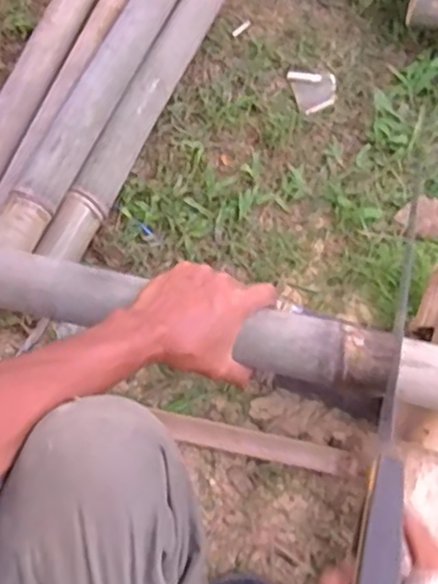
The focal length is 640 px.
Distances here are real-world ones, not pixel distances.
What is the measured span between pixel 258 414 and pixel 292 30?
0.653 m

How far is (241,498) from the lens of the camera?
80.2cm

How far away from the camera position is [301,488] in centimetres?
79.5

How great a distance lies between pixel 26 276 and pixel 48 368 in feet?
0.633

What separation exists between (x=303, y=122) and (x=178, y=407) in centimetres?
48.4

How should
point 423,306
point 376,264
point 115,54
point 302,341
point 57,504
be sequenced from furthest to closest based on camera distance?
point 115,54
point 376,264
point 423,306
point 302,341
point 57,504

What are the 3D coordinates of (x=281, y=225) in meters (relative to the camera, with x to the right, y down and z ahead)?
(0.093, -0.100, 0.944)

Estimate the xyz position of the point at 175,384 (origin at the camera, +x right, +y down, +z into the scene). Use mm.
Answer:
(-59, 122, 863)

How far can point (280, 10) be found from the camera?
3.584ft

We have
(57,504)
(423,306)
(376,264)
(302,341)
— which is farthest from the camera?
(376,264)

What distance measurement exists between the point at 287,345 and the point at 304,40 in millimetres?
657

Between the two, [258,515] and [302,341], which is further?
[258,515]

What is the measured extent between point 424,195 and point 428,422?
1.308 feet

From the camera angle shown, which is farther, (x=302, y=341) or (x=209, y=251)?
(x=209, y=251)

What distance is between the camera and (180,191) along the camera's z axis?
3.084ft

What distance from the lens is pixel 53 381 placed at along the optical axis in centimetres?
47.4

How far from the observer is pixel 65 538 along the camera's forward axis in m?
0.405

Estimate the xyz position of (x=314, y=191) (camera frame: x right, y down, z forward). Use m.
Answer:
(0.144, -0.153, 0.965)

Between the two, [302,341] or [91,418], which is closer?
[91,418]

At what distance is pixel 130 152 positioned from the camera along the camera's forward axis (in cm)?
94.1

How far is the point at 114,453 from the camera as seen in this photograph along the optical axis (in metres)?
0.415

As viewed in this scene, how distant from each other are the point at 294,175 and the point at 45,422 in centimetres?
64.2

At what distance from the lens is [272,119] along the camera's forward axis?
100.3 centimetres
